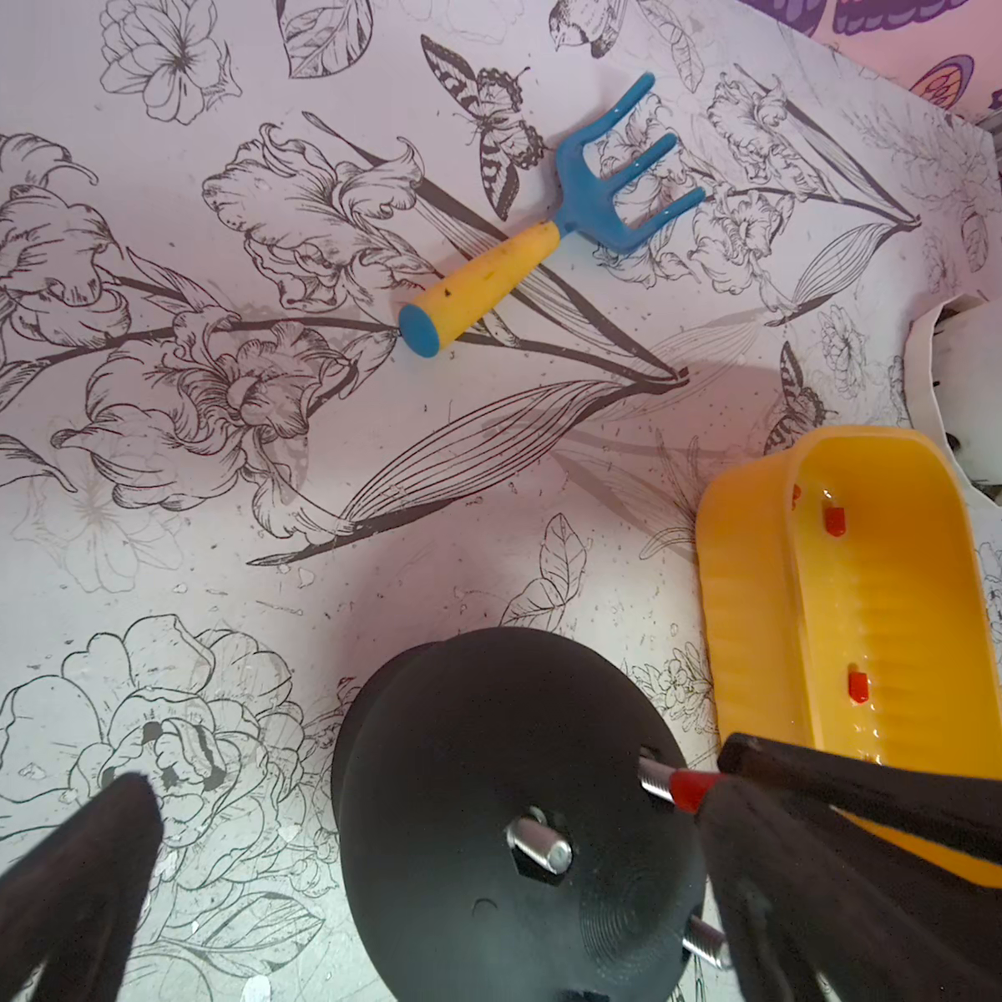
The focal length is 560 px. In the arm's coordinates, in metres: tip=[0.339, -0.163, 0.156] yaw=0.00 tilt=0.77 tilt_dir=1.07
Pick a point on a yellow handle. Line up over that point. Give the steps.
Yellow handle: at (469, 294)
Going straight down, the gripper lands at: (282, 693)
Gap right in the image ~ 0.072 m
Gap up in the image ~ 0.164 m
Image right, in the arm's axes = (cos(yaw), sin(yaw)) = (cos(0.00), sin(0.00)) = (1.000, 0.000)
Image up, in the arm's axes = (-sin(yaw), cos(yaw)) = (0.000, 1.000)
Move = gap right * image right + gap up * image up = 0.072 * (1.000, 0.000) + 0.164 * (0.000, 1.000) = (0.072, 0.164) m
New position = tip + move = (0.339, -0.163) + (0.072, 0.164) = (0.411, 0.001) m
Distance to move = sqrt(0.072**2 + 0.164**2) = 0.179 m
Already lined up (within 0.02 m)? 0.179 >= 0.02, so no
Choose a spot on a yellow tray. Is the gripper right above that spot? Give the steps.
Yellow tray: at (825, 607)
Going straight down, the gripper lands at: (282, 693)
Gap right in the image ~ 0.344 m
Gap up in the image ~ 0.028 m
Image right, in the arm's axes = (cos(yaw), sin(yaw)) = (cos(0.00), sin(0.00)) = (1.000, 0.000)
Image up, in the arm's axes = (-sin(yaw), cos(yaw)) = (0.000, 1.000)
Move = gap right * image right + gap up * image up = 0.344 * (1.000, 0.000) + 0.028 * (0.000, 1.000) = (0.344, 0.028) m
New position = tip + move = (0.339, -0.163) + (0.344, 0.028) = (0.683, -0.135) m
Distance to move = sqrt(0.344**2 + 0.028**2) = 0.345 m
Lined up (within 0.02 m)? 0.345 >= 0.02, so no
